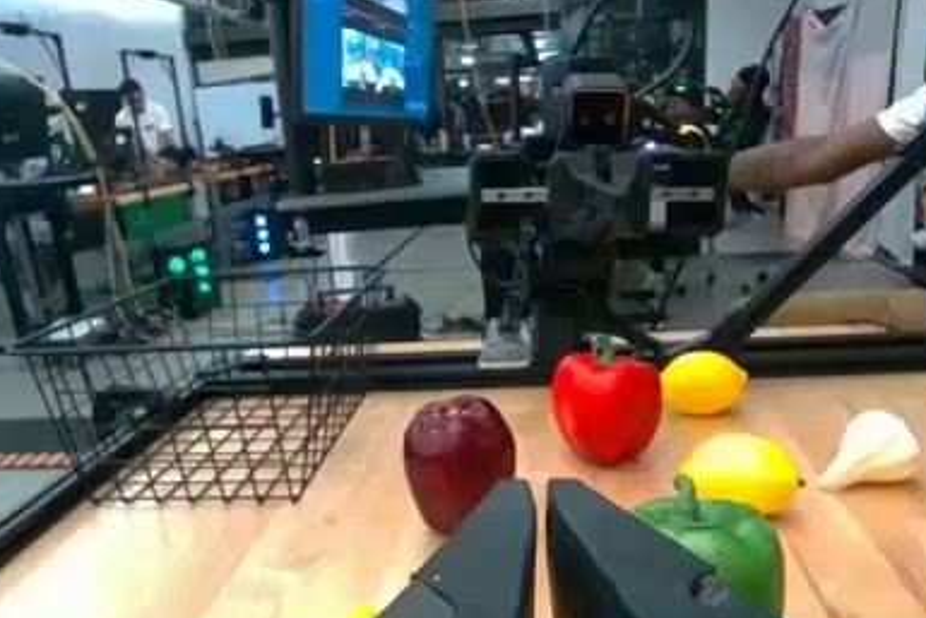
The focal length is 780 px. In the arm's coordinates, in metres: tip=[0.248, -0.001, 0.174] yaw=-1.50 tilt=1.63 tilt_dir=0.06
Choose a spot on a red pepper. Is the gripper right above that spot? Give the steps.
Red pepper: at (609, 409)
Going straight down, the gripper lands: below the image
Error right in the image ≈ 0.081 m
Error up in the image ≈ 0.421 m
Image right, in the arm's axes = (cos(yaw), sin(yaw)) = (cos(-1.50), sin(-1.50)) = (0.071, -0.997)
Image up, in the arm's axes = (-sin(yaw), cos(yaw)) = (0.997, 0.071)
Move = error right × image right + error up × image up = 0.081 × (0.071, -0.997) + 0.421 × (0.997, 0.071) = (0.425, -0.051) m
New position = tip + move = (0.248, -0.001) + (0.425, -0.051) = (0.673, -0.052) m
Distance to move = √(0.425² + (-0.051)²) = 0.428 m
Lined up (within 0.02 m)? 0.428 ≥ 0.02, so no
